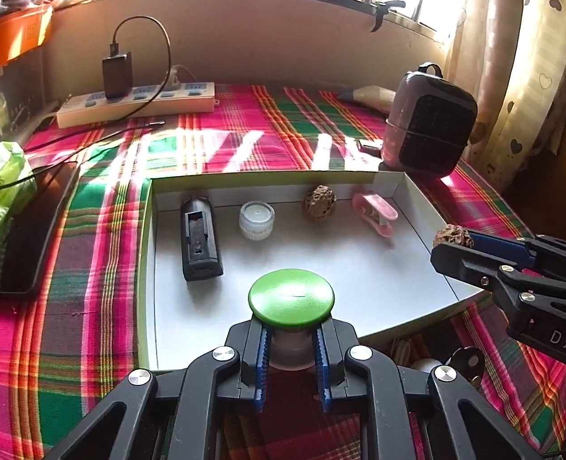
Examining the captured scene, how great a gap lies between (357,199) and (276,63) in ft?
1.30

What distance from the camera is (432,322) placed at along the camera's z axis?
0.17 metres

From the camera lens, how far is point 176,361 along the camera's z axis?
139mm

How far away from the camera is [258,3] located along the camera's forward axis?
1.271 feet

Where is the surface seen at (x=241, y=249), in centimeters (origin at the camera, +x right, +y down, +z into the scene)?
(-3.1, 1.5, 20.5)

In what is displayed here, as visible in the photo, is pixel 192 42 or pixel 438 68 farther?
pixel 192 42

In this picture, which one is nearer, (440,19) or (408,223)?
(408,223)

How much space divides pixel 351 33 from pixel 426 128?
0.35 metres

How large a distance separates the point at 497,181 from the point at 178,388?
106.0 centimetres

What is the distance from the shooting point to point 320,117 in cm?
41.3

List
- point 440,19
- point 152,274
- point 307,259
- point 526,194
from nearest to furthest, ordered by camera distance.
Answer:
1. point 152,274
2. point 307,259
3. point 440,19
4. point 526,194

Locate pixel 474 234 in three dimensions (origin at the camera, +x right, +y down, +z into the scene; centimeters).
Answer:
(12.3, 0.3, 14.7)

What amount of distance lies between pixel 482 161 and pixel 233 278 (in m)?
0.98

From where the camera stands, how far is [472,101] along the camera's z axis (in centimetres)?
25.5

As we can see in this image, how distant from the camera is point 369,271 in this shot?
0.21 meters

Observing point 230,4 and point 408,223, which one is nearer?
point 408,223

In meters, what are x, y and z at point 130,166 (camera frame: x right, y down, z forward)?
(-0.160, -0.066, 0.255)

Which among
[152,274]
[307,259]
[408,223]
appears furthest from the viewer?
[408,223]

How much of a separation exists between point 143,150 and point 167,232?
13.7 cm

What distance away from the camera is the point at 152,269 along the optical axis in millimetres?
174

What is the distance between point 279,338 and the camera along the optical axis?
97mm

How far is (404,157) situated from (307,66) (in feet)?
1.10

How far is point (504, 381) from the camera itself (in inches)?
5.86
